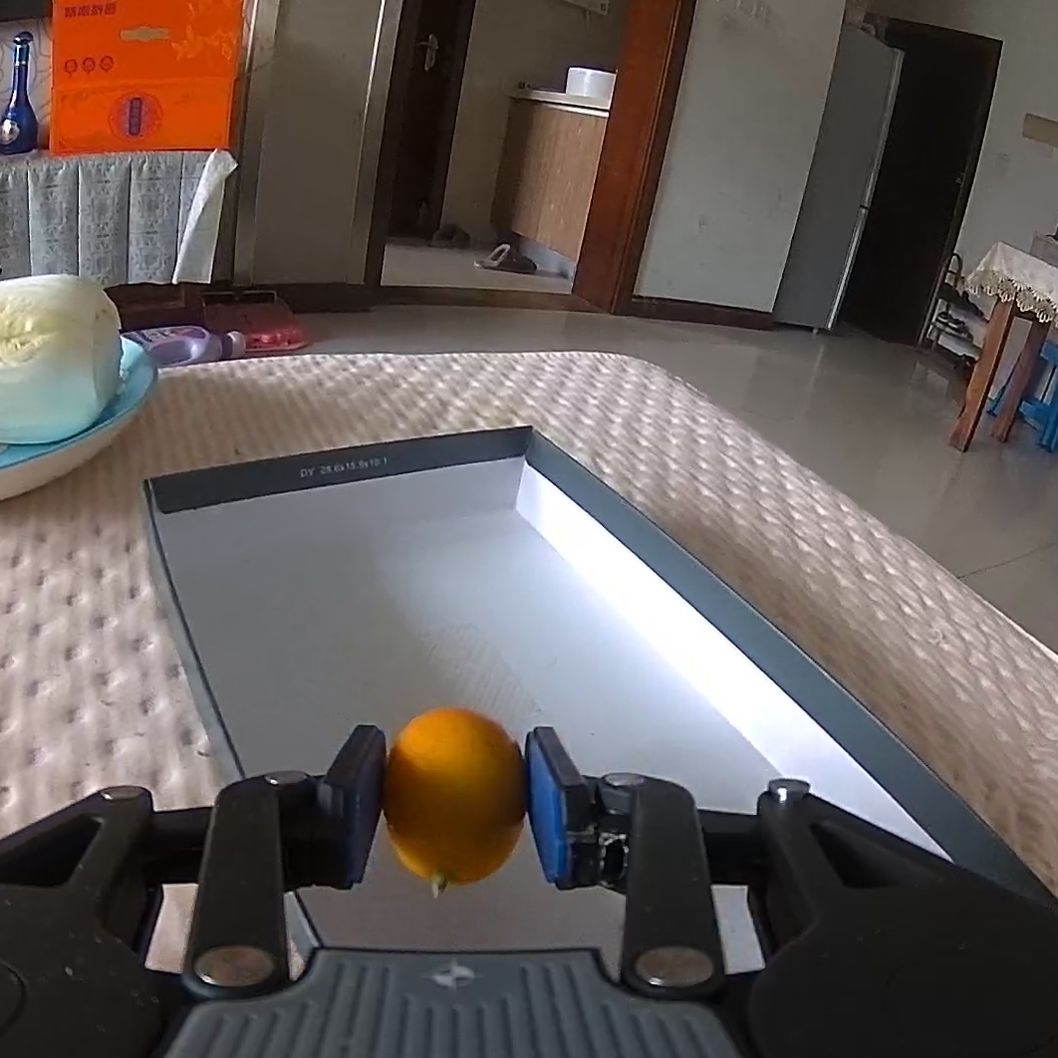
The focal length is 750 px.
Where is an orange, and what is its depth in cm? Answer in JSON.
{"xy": [455, 771], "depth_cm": 13.4}
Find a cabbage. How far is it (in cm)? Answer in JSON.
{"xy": [18, 362], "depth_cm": 28.9}
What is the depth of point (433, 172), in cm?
309.8
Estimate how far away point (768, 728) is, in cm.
23.5
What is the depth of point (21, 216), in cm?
123.8
